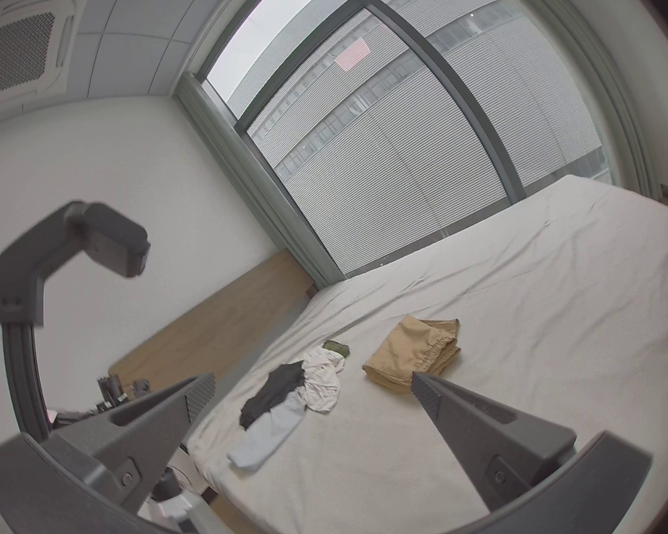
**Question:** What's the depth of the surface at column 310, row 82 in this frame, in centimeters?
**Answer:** It's roughly 121.3 centimeters from the lens.

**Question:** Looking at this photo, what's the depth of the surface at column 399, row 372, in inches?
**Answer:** Somewhere near 18.8 inches.

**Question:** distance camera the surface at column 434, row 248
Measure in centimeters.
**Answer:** Approximately 115.9 centimeters.

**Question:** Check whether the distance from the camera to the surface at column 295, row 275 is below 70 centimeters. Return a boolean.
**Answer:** false

